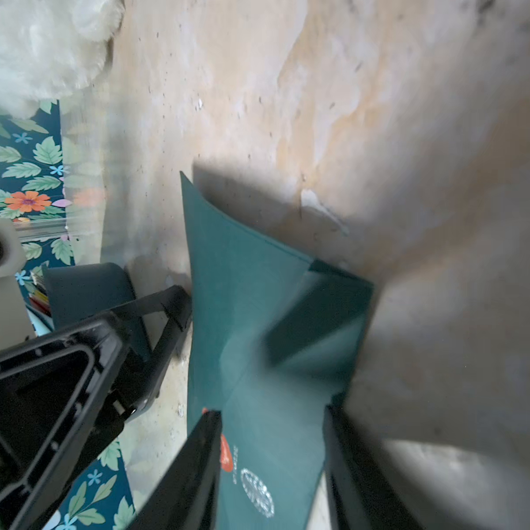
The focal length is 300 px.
1. For the fingertips to meet the dark green envelope, what sideways, vertical and forward/back shift is required? No need to be exact.
Right 1 cm, up 3 cm and forward 2 cm.
2. Which side of the fingers is the white plush on, and how far over? No need to be exact.
Left 15 cm.
3. How much further along its pointing direction must the tool tip go to reach the level of the white plush? No need to be exact.
Roughly 15 cm.
